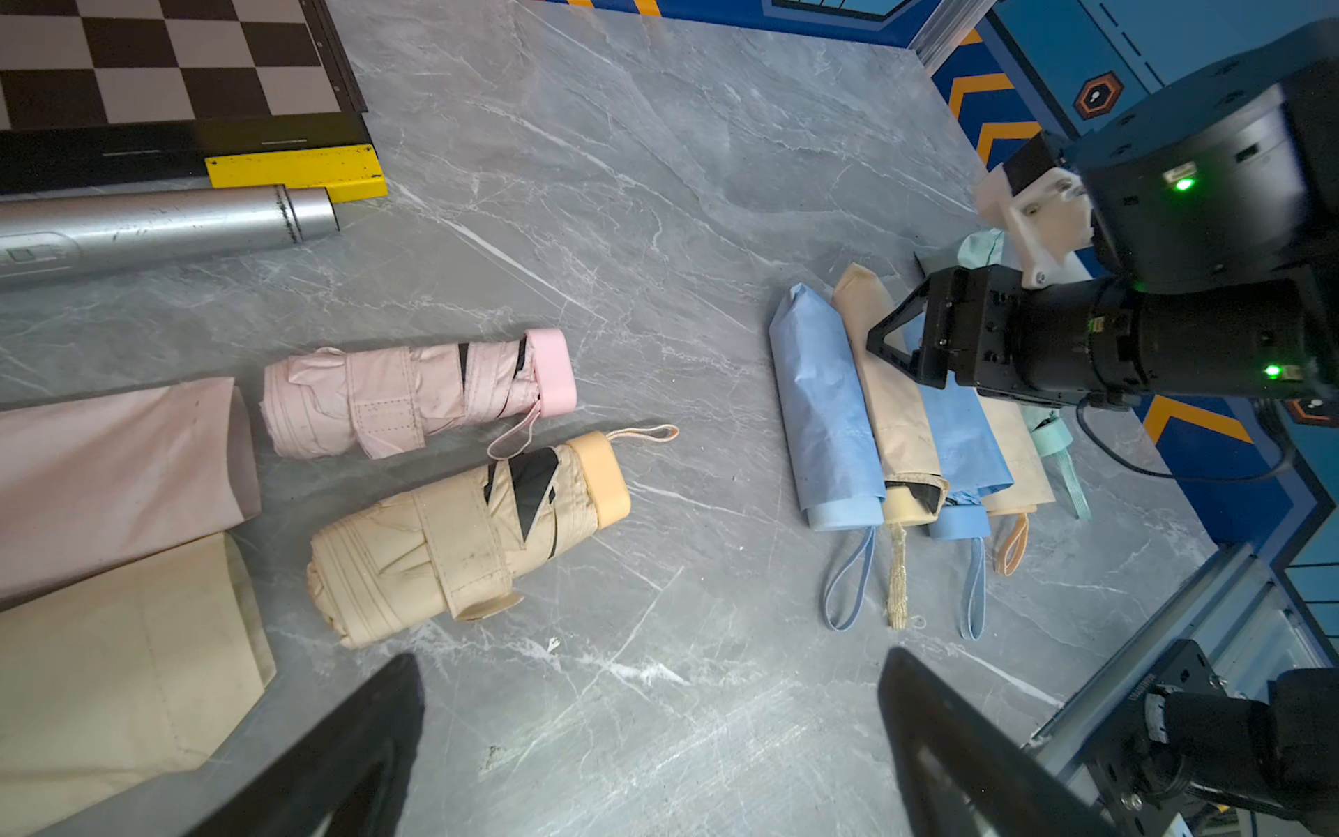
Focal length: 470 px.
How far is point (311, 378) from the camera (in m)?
0.232
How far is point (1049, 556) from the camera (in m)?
0.425
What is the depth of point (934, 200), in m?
0.562
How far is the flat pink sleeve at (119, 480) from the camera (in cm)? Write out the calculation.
Physical span ≈ 8.0 cm
Endpoints: (106, 396), (133, 560)
Span in the image = √((133 − 106)² + (560 − 396)²) = 166 px
Distance from the camera = focal length × physical span ÷ span in the image = 470 × 8.0 ÷ 166 = 22.7 cm
